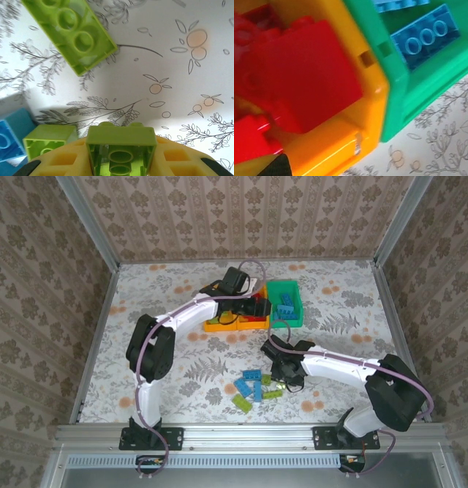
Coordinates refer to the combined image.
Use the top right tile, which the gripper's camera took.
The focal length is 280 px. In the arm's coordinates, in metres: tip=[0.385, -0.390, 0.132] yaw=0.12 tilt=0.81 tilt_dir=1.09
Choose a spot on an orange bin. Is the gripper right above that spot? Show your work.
Orange bin: pixel (334, 143)
Where the gripper would land: (327, 148)
Gap right in the picture ≈ 0.003 m
Gap up in the picture ≈ 0.003 m
Picture right, in the arm's axes = (cos(yaw), sin(yaw)) = (cos(0.12), sin(0.12)) = (0.993, 0.120)
Picture up, in the arm's axes = (-sin(yaw), cos(yaw)) = (-0.120, 0.993)
Move = gap right × picture right + gap up × picture up = 0.003 × (0.993, 0.120) + 0.003 × (-0.120, 0.993) = (0.003, 0.003) m
Target = tip + move = (0.385, -0.390) + (0.003, 0.003) = (0.388, -0.387) m
Distance to move = √(0.003² + 0.003²) = 0.004 m
Lined up (within 0.02 m)? 0.004 < 0.02, so yes
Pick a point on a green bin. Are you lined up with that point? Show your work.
Green bin: pixel (431, 96)
Where the gripper would land: (327, 148)
Gap right in the picture ≈ 0.079 m
Gap up in the picture ≈ 0.031 m
Picture right, in the arm's axes = (cos(yaw), sin(yaw)) = (cos(0.12), sin(0.12)) = (0.993, 0.120)
Picture up, in the arm's axes = (-sin(yaw), cos(yaw)) = (-0.120, 0.993)
Move = gap right × picture right + gap up × picture up = 0.079 × (0.993, 0.120) + 0.031 × (-0.120, 0.993) = (0.075, 0.040) m
Target = tip + move = (0.385, -0.390) + (0.075, 0.040) = (0.460, -0.350) m
Distance to move = √(0.075² + 0.040²) = 0.085 m
Lined up (within 0.02 m)? 0.085 ≥ 0.02, so no
